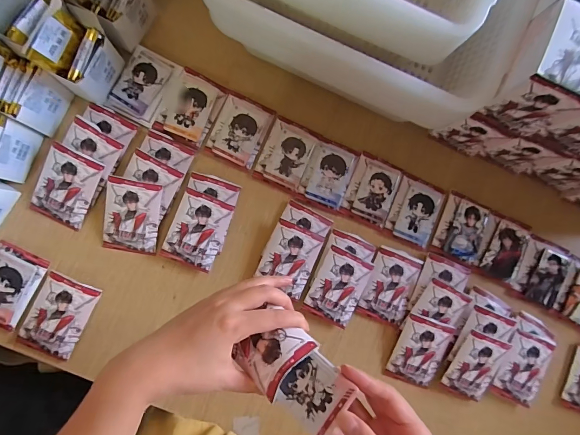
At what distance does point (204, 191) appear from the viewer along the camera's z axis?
49.8 cm

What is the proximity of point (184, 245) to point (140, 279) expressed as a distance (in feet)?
0.279

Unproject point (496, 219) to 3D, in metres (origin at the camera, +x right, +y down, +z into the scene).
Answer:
(0.327, 0.004, 0.544)

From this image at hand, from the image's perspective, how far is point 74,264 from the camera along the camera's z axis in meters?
0.489

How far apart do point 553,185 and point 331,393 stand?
514mm

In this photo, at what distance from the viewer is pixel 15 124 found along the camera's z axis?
428mm

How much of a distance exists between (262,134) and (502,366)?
1.639 ft

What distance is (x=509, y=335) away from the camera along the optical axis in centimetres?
52.0

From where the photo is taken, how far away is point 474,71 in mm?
419

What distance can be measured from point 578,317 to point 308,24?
607 mm

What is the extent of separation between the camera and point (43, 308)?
1.532 feet

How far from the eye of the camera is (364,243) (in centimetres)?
52.3

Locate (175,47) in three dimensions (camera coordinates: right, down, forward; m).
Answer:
(-0.176, -0.262, 0.531)

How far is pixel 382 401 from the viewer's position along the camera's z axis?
0.289m

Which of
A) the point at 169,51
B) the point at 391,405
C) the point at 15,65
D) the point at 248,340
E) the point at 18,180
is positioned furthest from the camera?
the point at 169,51

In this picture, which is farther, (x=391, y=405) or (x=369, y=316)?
(x=369, y=316)

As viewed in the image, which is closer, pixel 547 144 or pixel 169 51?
pixel 547 144

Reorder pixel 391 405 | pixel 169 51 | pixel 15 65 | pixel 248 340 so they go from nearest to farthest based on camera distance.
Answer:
pixel 391 405, pixel 248 340, pixel 15 65, pixel 169 51

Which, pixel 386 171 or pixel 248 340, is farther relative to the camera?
pixel 386 171

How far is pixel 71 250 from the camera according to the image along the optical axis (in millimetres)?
490

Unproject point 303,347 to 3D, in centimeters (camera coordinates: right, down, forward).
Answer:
(1.2, 11.4, 30.4)

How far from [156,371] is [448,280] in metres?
0.433

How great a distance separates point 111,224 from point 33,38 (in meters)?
0.234
